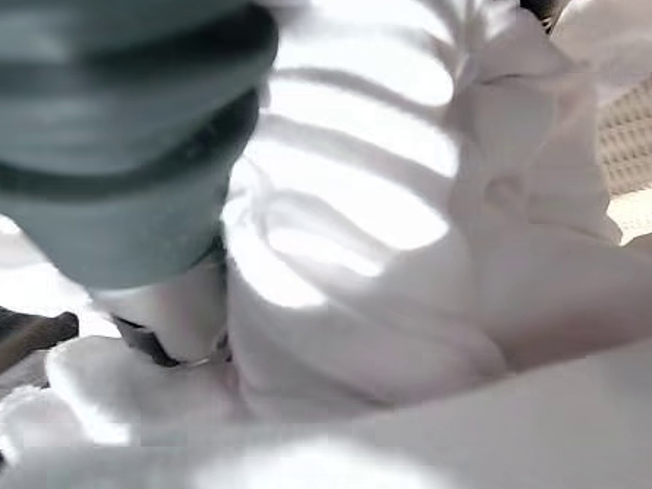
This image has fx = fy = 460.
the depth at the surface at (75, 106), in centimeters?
7.1 cm or so.
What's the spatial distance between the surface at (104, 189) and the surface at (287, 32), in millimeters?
approx 41 mm
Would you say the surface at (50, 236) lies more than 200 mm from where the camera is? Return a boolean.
False
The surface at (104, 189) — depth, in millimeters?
About 83 mm.
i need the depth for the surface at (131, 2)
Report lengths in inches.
About 2.8 in from the camera.
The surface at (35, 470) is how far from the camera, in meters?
The depth is 0.087 m.
